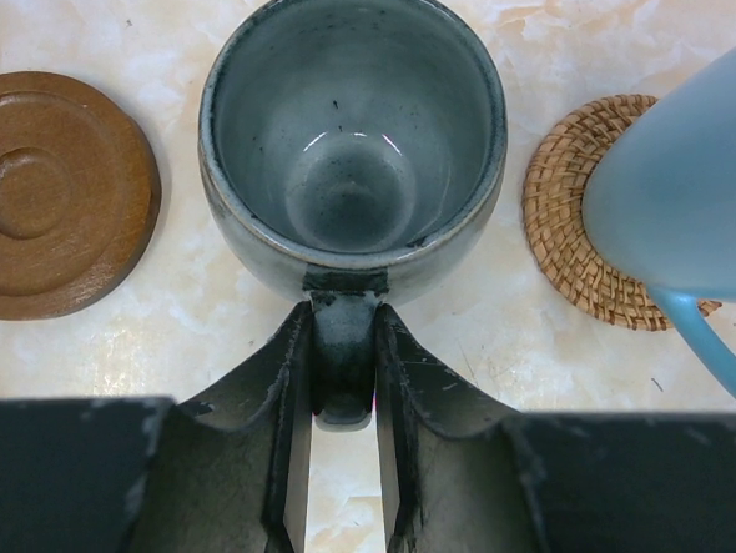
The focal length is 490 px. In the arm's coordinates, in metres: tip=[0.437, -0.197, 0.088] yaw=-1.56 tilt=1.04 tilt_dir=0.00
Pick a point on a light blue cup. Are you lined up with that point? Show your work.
Light blue cup: pixel (659, 200)
Spot straight below the gripper: (346, 316)
Offset right in the picture ≈ 0.097 m
Offset up in the picture ≈ 0.036 m
Picture right, in the arm's axes = (cos(yaw), sin(yaw)) = (cos(-1.56), sin(-1.56)) = (0.011, -1.000)
Picture up, in the arm's axes = (-sin(yaw), cos(yaw)) = (1.000, 0.011)
Move = offset right * picture right + offset up * picture up = 0.097 * (0.011, -1.000) + 0.036 * (1.000, 0.011) = (0.037, -0.097) m
New position = tip + move = (0.437, -0.197) + (0.037, -0.097) = (0.474, -0.294) m
Length of the move = sqrt(0.037^2 + (-0.097)^2) = 0.104 m
Lined up (within 0.02 m)? 0.104 >= 0.02, so no
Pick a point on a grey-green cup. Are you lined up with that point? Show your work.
Grey-green cup: pixel (352, 129)
Spot straight below the gripper: (346, 316)
Offset right in the picture ≈ 0.002 m
Offset up in the picture ≈ 0.065 m
Picture right, in the arm's axes = (cos(yaw), sin(yaw)) = (cos(-1.56), sin(-1.56)) = (0.011, -1.000)
Picture up, in the arm's axes = (-sin(yaw), cos(yaw)) = (1.000, 0.011)
Move = offset right * picture right + offset up * picture up = 0.002 * (0.011, -1.000) + 0.065 * (1.000, 0.011) = (0.065, -0.001) m
New position = tip + move = (0.437, -0.197) + (0.065, -0.001) = (0.502, -0.198) m
Length of the move = sqrt(0.065^2 + (-0.001)^2) = 0.065 m
Lined up (within 0.02 m)? 0.065 >= 0.02, so no
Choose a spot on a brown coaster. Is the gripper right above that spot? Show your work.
Brown coaster: pixel (50, 190)
Spot straight below the gripper: (346, 316)
Offset right in the picture ≈ -0.129 m
Offset up in the picture ≈ 0.057 m
Picture right, in the arm's axes = (cos(yaw), sin(yaw)) = (cos(-1.56), sin(-1.56)) = (0.011, -1.000)
Picture up, in the arm's axes = (-sin(yaw), cos(yaw)) = (1.000, 0.011)
Move = offset right * picture right + offset up * picture up = -0.129 * (0.011, -1.000) + 0.057 * (1.000, 0.011) = (0.056, 0.130) m
New position = tip + move = (0.437, -0.197) + (0.056, 0.130) = (0.493, -0.067) m
Length of the move = sqrt(0.056^2 + 0.130^2) = 0.142 m
Lined up (within 0.02 m)? 0.142 >= 0.02, so no
